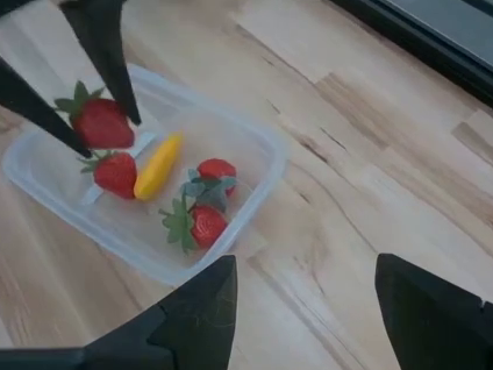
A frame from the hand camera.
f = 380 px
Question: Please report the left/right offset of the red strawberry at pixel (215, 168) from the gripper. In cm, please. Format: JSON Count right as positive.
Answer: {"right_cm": -5.2}

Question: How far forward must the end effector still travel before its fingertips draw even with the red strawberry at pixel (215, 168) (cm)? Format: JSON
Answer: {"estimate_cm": 17.0}

